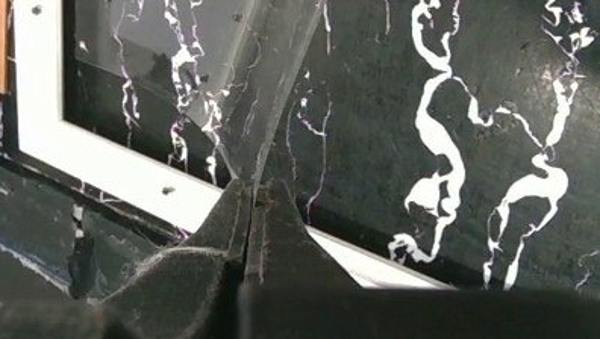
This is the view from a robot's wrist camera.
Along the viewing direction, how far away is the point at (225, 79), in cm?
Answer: 32
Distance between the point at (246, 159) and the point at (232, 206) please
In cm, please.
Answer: 21
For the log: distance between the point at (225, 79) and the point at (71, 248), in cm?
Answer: 19
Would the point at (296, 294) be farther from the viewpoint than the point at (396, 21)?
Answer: No.
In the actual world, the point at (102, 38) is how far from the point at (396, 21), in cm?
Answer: 18
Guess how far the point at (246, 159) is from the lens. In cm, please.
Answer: 33
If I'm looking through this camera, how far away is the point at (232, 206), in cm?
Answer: 12
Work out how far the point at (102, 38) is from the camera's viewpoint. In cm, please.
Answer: 36
